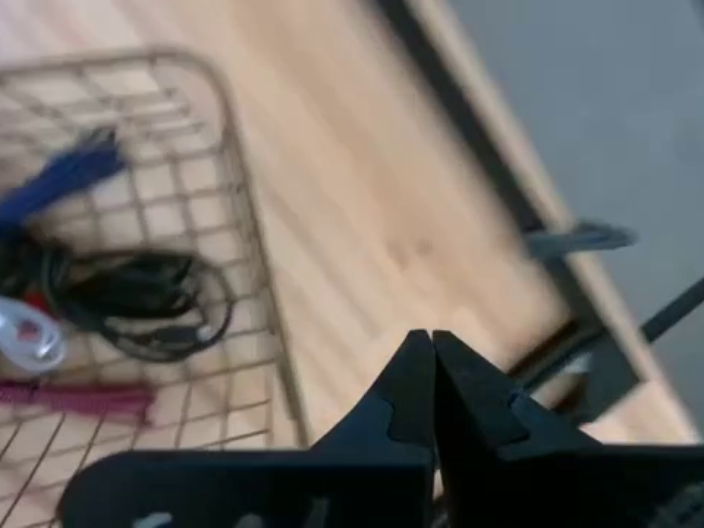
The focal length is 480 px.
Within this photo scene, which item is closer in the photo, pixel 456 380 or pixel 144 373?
pixel 456 380

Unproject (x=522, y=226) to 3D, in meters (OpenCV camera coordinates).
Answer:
(0.130, -0.028, 0.354)

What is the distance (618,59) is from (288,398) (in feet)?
4.245

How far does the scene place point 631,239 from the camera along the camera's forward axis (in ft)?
1.106

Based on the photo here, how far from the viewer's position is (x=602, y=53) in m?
1.195

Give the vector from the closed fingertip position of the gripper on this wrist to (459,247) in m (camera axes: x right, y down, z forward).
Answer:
(0.063, -0.032, 0.251)

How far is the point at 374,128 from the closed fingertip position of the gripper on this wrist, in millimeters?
253

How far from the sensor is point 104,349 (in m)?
0.340

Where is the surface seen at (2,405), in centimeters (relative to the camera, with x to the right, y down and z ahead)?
(-23.5, 9.6, 33.8)

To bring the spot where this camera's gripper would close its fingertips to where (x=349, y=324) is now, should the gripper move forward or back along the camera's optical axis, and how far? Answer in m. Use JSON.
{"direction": "forward", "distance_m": 0.251}

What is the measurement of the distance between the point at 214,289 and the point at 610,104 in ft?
4.137

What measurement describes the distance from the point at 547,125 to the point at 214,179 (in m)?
1.112

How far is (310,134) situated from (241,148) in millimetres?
47

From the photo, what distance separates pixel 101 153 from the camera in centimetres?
30.7

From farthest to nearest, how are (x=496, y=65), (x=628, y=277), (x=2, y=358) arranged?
1. (x=628, y=277)
2. (x=496, y=65)
3. (x=2, y=358)

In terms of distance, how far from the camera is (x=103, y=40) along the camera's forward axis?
305 mm

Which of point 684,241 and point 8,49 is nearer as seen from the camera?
point 8,49

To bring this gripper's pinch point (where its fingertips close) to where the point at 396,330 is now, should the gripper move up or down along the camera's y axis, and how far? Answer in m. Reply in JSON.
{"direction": "down", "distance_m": 0.032}

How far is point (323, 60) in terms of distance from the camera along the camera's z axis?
0.322m

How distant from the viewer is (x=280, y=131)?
0.327 meters

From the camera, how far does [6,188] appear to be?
1.030 feet

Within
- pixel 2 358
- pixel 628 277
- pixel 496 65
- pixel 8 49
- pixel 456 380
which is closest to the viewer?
pixel 456 380

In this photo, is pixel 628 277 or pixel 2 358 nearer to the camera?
pixel 2 358

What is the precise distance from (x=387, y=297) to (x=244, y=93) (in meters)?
0.172

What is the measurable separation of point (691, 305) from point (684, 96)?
621 millimetres

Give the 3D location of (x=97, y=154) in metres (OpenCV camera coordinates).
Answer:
(-0.156, -0.067, 0.305)

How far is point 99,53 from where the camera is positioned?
30.6 centimetres
